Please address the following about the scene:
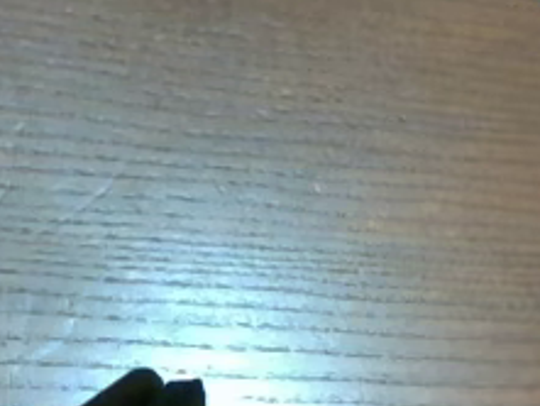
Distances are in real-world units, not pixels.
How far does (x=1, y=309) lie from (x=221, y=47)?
88mm

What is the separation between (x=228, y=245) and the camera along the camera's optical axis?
0.736 ft

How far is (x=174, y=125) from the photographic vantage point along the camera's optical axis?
212 millimetres

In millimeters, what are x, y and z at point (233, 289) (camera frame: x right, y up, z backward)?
(-9, -24, -229)

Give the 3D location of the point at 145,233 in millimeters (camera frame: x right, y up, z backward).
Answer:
(-31, -8, -221)

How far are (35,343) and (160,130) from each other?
0.065 meters

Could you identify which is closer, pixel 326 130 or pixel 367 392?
pixel 326 130

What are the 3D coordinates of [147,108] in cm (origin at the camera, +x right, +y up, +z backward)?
(-3.0, 2.4, -21.0)

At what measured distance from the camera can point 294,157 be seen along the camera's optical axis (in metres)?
0.218

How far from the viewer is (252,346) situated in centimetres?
23.4

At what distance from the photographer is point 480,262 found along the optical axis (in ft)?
0.771

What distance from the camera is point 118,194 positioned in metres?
0.217

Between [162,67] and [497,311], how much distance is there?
0.403ft

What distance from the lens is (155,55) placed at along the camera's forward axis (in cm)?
20.6

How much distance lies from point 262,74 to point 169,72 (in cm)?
2.3

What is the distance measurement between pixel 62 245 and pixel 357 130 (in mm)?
82

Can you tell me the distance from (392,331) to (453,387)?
3.0cm

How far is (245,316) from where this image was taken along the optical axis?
232mm

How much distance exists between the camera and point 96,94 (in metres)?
0.208
